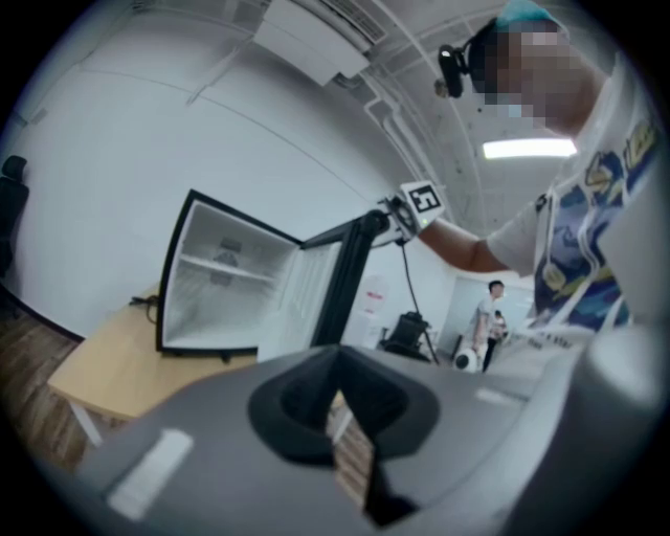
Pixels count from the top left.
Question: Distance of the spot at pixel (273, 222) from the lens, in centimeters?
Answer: Roughly 121.6 centimeters.

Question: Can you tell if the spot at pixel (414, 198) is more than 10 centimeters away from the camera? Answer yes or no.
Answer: yes

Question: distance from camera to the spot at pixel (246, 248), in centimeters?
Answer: The spot at pixel (246, 248) sits about 60.4 centimeters away.

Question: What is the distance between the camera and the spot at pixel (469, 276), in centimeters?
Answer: The spot at pixel (469, 276) sits about 369.2 centimeters away.

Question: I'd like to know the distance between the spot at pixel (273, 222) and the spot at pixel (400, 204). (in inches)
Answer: I get 45.6 inches.

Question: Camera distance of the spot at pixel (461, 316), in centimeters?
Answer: About 354.5 centimeters from the camera.

